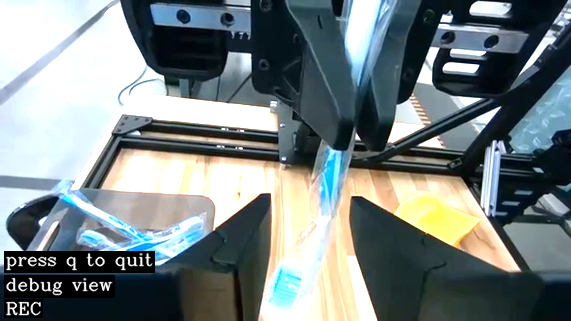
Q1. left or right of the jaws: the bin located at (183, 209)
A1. Left.

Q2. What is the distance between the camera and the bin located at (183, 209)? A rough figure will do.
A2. 40 centimetres.

